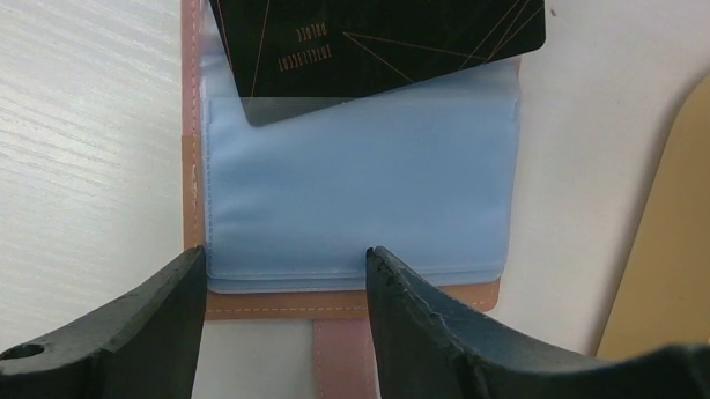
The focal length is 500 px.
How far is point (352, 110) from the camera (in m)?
0.143
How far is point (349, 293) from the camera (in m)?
0.158
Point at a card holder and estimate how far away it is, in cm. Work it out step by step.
Pixel: (383, 171)
Edge pixels: (204, 163), (513, 163)
Size in the image = 513 − 204 = 309 px
Real size ≈ 9.4 cm
Depth = focal length × real size ÷ size in the image = 500 × 9.4 ÷ 309 = 15.2 cm
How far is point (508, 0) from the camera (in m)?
0.131
